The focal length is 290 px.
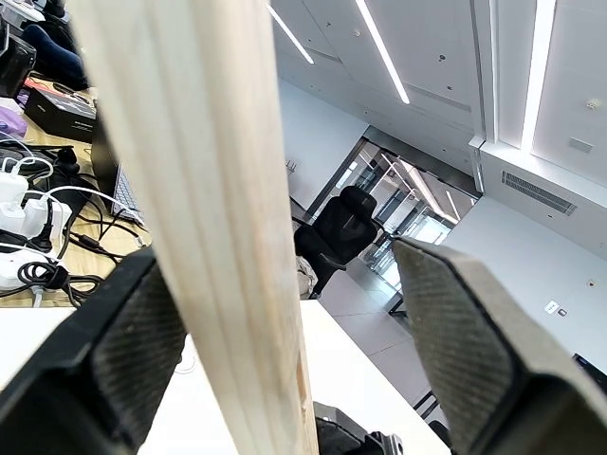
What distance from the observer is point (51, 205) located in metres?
0.471

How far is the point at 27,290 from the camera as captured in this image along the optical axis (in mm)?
425

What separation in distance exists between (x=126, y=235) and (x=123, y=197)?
0.606 ft

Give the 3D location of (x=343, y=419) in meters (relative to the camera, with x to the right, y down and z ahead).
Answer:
(0.024, 0.103, 0.160)

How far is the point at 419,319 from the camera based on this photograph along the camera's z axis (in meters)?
0.079

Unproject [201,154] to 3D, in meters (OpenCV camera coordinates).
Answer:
(-0.013, -0.010, 0.037)

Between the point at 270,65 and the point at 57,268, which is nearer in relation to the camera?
the point at 270,65

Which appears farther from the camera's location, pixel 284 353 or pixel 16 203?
pixel 16 203

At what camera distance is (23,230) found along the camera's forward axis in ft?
1.486

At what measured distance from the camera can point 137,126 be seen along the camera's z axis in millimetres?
36

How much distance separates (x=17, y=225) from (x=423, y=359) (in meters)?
0.606

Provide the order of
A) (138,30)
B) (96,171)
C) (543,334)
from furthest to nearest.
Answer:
(96,171), (543,334), (138,30)

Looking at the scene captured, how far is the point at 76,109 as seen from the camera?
3.135ft

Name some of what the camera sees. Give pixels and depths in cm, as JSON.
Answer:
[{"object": "loose leg", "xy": [210, 190], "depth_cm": 4.0}]

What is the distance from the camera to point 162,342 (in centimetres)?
6.5

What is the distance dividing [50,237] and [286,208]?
58.4cm

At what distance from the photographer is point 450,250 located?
0.237 feet

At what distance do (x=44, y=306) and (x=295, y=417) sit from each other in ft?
1.685
